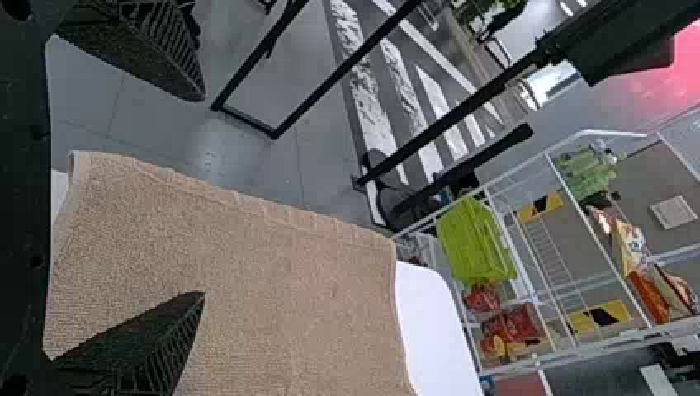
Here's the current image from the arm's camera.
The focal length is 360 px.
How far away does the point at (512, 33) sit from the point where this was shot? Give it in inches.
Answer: About 330.8 in from the camera.
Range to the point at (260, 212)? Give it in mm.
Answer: Its depth is about 337 mm.
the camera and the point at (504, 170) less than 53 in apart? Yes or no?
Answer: No.
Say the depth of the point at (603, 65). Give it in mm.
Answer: Estimated at 1435 mm.
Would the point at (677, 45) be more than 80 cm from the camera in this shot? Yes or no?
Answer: Yes.
